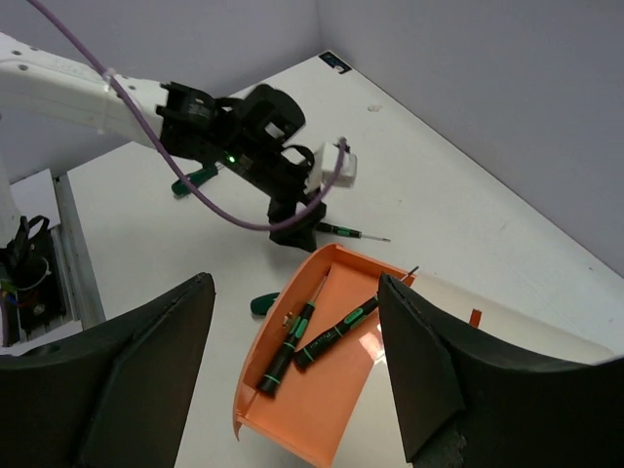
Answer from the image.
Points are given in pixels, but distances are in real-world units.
What's the spatial distance between the spot at pixel (100, 360) and the spot at pixel (518, 156)? Tell me briefly.
=> They're about 26.6 inches apart.
please estimate depth for the spot at pixel (100, 360)
Tell me briefly.
=> That's 2.8 inches.
What's the as-the-crow-flies distance from the spot at pixel (448, 79) to the spot at pixel (33, 187)? Tell me briefly.
=> Straight line: 34.7 inches.
how far is it the spot at pixel (19, 182) to the spot at pixel (293, 200)
Tell me briefly.
=> 27.8 inches
Estimate the camera's range to the spot at pixel (33, 187). Tell me briefly.
=> The depth is 32.5 inches.
the depth at the spot at pixel (293, 200)? Tell me briefly.
=> I'd say 20.7 inches.
The spot at pixel (489, 160) is how far from the camera? Tell me briefly.
=> Roughly 26.5 inches from the viewpoint.
Which sits closer to the camera, the spot at pixel (19, 182) or the spot at pixel (448, 79), in this frame? Tell me briefly.
=> The spot at pixel (448, 79) is closest.
